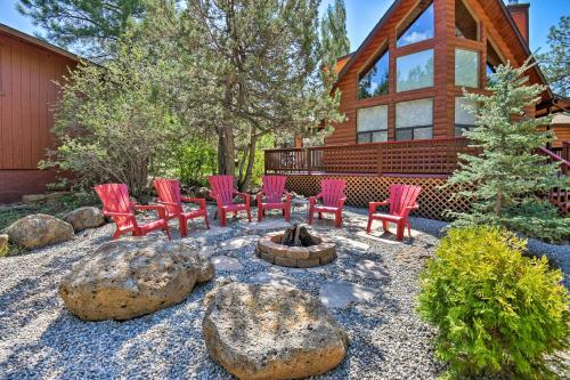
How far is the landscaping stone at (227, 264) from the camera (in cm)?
359.4
